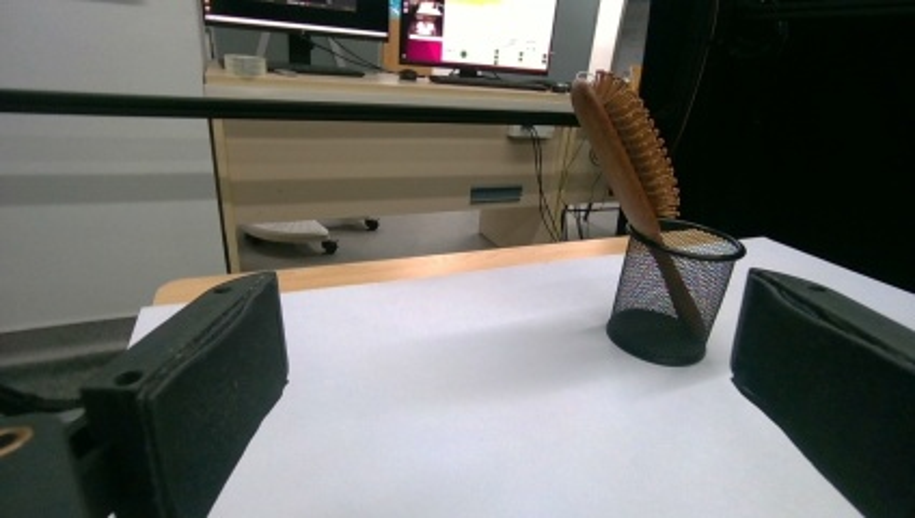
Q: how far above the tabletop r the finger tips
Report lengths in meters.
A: Approximately 0.162 m
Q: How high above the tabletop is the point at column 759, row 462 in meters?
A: Approximately 0.000 m
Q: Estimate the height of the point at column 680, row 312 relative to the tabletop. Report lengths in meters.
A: Approximately 0.048 m
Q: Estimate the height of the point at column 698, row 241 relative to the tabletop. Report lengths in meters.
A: Approximately 0.087 m
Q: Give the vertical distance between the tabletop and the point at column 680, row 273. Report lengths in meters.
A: Approximately 0.081 m
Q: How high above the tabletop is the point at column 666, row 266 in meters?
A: Approximately 0.084 m
